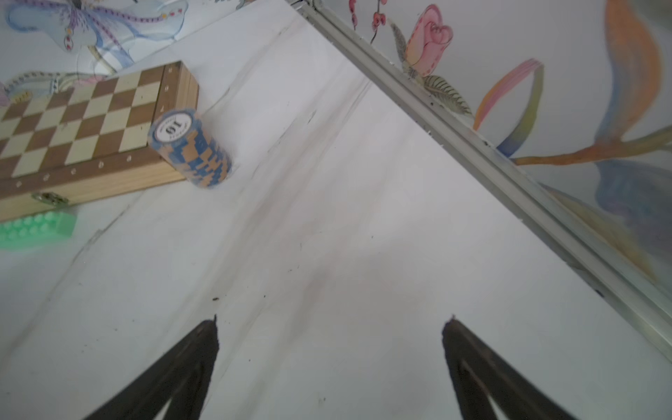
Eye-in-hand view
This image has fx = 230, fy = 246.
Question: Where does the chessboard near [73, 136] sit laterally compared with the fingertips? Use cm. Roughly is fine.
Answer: 24cm to the left

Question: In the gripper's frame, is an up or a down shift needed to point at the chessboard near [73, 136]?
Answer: up

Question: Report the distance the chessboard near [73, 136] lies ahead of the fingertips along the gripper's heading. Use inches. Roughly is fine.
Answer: 6in

